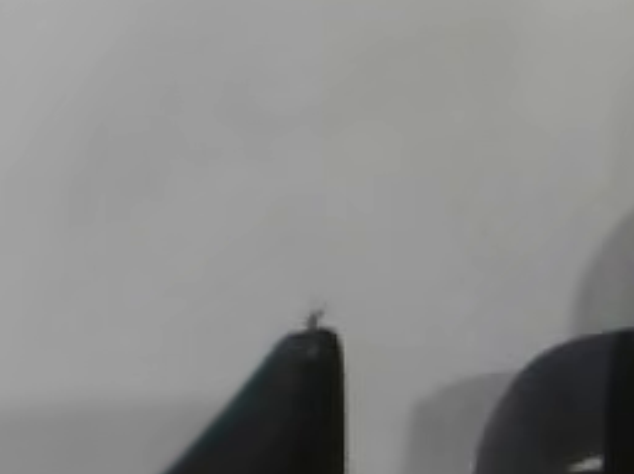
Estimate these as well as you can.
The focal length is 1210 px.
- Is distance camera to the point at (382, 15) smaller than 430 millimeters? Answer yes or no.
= yes
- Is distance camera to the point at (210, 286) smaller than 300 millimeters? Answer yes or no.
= yes
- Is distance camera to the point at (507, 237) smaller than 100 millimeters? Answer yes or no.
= no
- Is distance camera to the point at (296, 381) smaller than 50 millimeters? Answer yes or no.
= no
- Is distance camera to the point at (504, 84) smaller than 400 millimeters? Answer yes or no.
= yes
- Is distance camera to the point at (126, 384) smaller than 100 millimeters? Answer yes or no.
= no
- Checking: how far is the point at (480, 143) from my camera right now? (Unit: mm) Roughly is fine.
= 256
